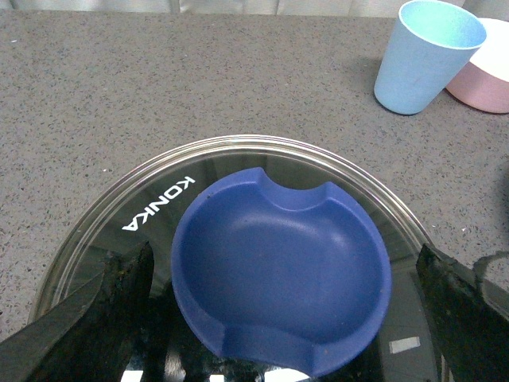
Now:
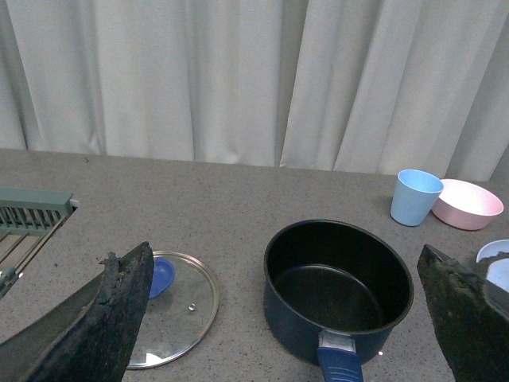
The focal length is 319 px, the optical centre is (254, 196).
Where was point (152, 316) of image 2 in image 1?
out of view
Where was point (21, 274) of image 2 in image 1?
out of view
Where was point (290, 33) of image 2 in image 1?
out of view
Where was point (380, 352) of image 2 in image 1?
out of view
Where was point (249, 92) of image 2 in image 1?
out of view
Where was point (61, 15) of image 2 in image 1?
out of view
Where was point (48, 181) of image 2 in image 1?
out of view
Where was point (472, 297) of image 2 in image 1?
on the gripper
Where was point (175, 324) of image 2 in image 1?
out of view
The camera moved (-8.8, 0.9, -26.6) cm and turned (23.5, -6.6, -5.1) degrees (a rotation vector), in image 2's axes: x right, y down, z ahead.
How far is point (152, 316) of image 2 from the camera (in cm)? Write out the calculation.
In image 1: out of view, so can't triangulate
Depth ≈ 38.7 cm
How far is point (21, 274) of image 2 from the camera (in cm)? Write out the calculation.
In image 1: out of view, so can't triangulate
Depth ≈ 43.5 cm
